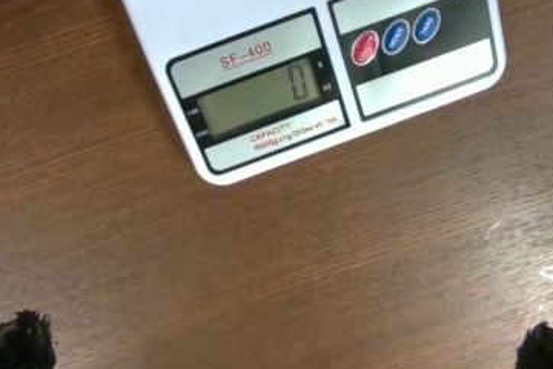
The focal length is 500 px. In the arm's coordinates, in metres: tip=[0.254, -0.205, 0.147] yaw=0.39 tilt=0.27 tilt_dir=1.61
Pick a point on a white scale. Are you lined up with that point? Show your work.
White scale: pixel (312, 2)
Spot straight below the gripper: (263, 175)
Offset right in the image ~ 0.021 m
Offset up in the image ~ 0.079 m
Image right, in the arm's axes = (cos(yaw), sin(yaw)) = (cos(0.39), sin(0.39)) = (0.925, 0.380)
Image up, in the arm's axes = (-sin(yaw), cos(yaw)) = (-0.380, 0.925)
Move = offset right * image right + offset up * image up = 0.021 * (0.925, 0.380) + 0.079 * (-0.380, 0.925) = (-0.011, 0.081) m
New position = tip + move = (0.254, -0.205) + (-0.011, 0.081) = (0.243, -0.124) m
Length of the move = sqrt((-0.011)**2 + 0.081**2) = 0.082 m
Lined up (within 0.02 m)? 0.082 >= 0.02, so no
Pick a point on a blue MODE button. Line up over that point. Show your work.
Blue MODE button: pixel (427, 20)
Spot straight below the gripper: (263, 175)
Offset right in the image ~ 0.072 m
Offset up in the image ~ 0.073 m
Image right, in the arm's axes = (cos(yaw), sin(yaw)) = (cos(0.39), sin(0.39)) = (0.925, 0.380)
Image up, in the arm's axes = (-sin(yaw), cos(yaw)) = (-0.380, 0.925)
Move = offset right * image right + offset up * image up = 0.072 * (0.925, 0.380) + 0.073 * (-0.380, 0.925) = (0.039, 0.095) m
New position = tip + move = (0.254, -0.205) + (0.039, 0.095) = (0.293, -0.110) m
Length of the move = sqrt(0.039**2 + 0.095**2) = 0.103 m
Lined up already (within 0.02 m)? 0.103 >= 0.02, so no
